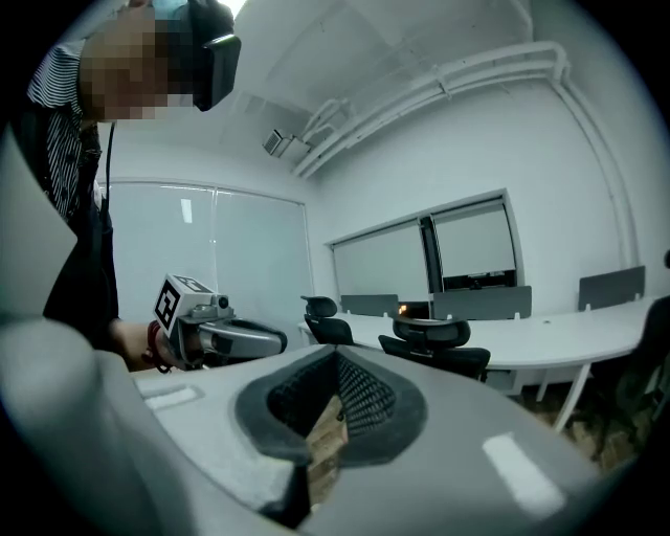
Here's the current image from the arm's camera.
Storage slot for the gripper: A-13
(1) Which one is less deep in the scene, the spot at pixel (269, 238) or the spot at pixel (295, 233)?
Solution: spot at pixel (269, 238)
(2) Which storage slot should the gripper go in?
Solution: Slot A-13
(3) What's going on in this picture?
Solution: A person wearing a headset has a hand-held gripper device by their hand in a white office with desks and chairs.
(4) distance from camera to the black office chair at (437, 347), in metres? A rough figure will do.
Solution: 0.5
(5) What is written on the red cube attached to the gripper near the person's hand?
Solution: The cube isn't red; it is white with black square marker patterns on it.
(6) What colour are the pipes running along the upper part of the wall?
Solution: The pipes are white.
